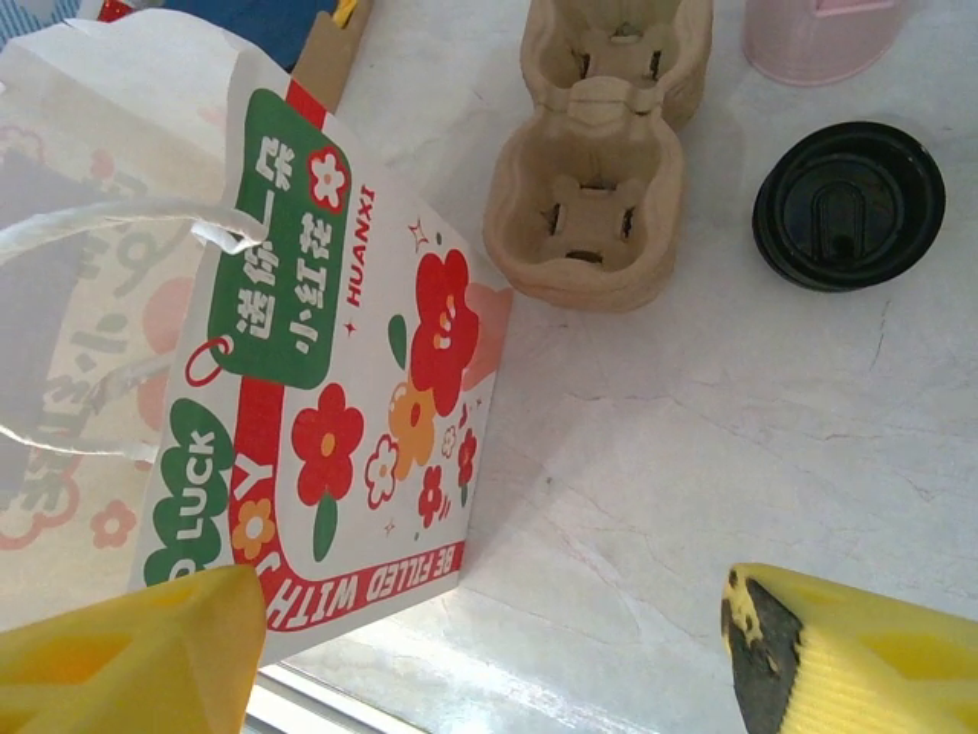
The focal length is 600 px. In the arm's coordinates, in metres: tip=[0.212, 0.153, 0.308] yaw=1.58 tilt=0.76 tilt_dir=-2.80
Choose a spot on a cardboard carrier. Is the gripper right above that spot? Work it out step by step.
Cardboard carrier: pixel (589, 198)
Where the gripper would land: (632, 538)
Gap right in the picture ~ -0.008 m
Gap up in the picture ~ 0.205 m
Picture right, in the arm's axes = (cos(yaw), sin(yaw)) = (cos(1.58), sin(1.58)) = (-0.009, 1.000)
Picture up, in the arm's axes = (-sin(yaw), cos(yaw)) = (-1.000, -0.009)
Move = gap right * picture right + gap up * picture up = -0.008 * (-0.009, 1.000) + 0.205 * (-1.000, -0.009) = (-0.205, -0.010) m
Goal = tip + move = (0.212, 0.153) + (-0.205, -0.010) = (0.007, 0.143) m
Distance to move = sqrt((-0.205)**2 + (-0.010)**2) = 0.205 m
Lined up (within 0.02 m)? 0.205 >= 0.02, so no
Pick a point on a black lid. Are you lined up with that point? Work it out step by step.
Black lid: pixel (848, 207)
Where the gripper would land: (632, 538)
Gap right in the picture ~ 0.137 m
Gap up in the picture ~ 0.184 m
Picture right, in the arm's axes = (cos(yaw), sin(yaw)) = (cos(1.58), sin(1.58)) = (-0.009, 1.000)
Picture up, in the arm's axes = (-sin(yaw), cos(yaw)) = (-1.000, -0.009)
Move = gap right * picture right + gap up * picture up = 0.137 * (-0.009, 1.000) + 0.184 * (-1.000, -0.009) = (-0.185, 0.135) m
Goal = tip + move = (0.212, 0.153) + (-0.185, 0.135) = (0.027, 0.288) m
Distance to move = sqrt((-0.185)**2 + 0.135**2) = 0.229 m
Lined up (within 0.02 m)? 0.229 >= 0.02, so no
